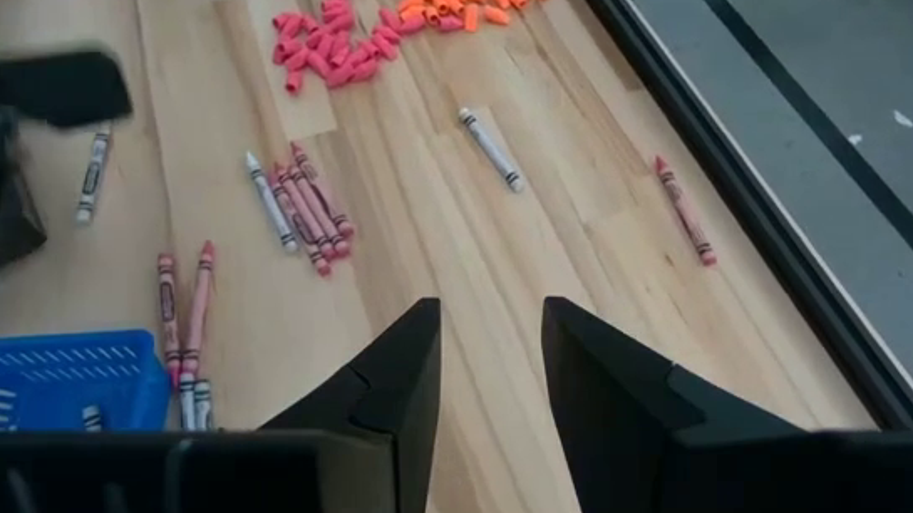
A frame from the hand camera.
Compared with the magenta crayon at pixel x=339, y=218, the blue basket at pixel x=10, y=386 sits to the left in the photo.
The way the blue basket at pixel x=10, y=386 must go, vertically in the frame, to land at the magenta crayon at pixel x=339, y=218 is up.
